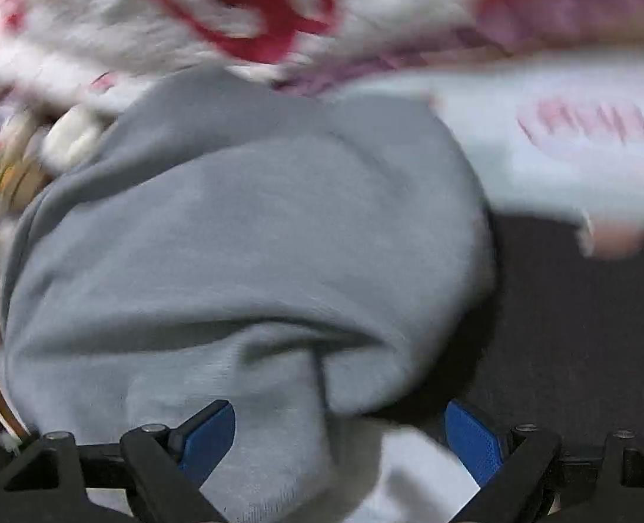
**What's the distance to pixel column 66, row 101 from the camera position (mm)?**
640

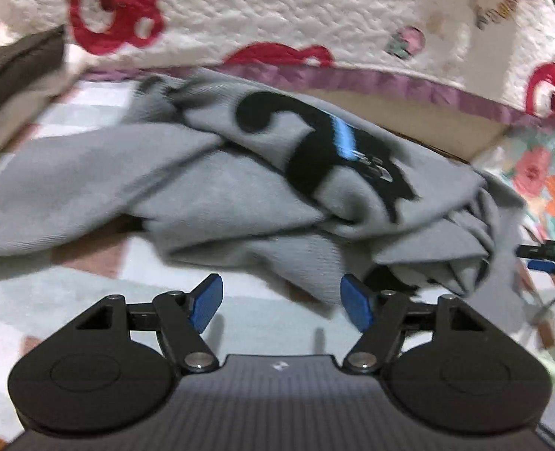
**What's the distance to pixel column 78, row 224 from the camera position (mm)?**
183

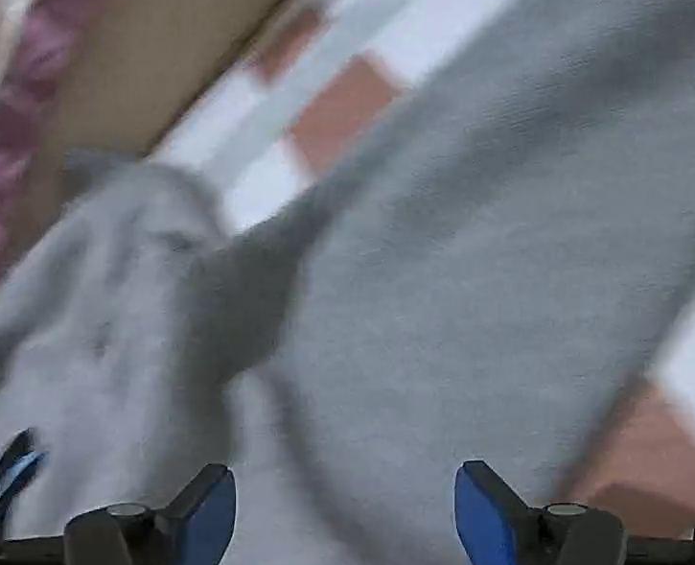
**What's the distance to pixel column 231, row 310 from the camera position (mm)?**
302

